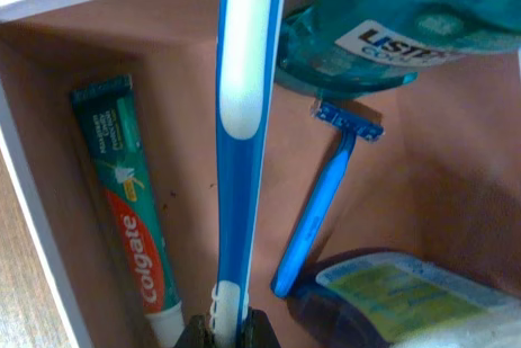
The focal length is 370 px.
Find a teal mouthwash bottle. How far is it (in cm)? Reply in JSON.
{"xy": [358, 44], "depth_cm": 13.2}
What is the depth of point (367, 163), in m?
0.224
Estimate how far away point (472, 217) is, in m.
0.184
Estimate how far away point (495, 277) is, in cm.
17.9
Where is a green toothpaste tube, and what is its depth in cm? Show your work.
Pixel: (104, 101)
Edges: (99, 84), (156, 336)
Size in the image = sqrt((156 - 99)^2 + (336 - 84)^2) = 258 px
Real size ≈ 14.0 cm
Distance = focal length * real size / size in the image = 370 * 14.0 / 258 = 20.1 cm
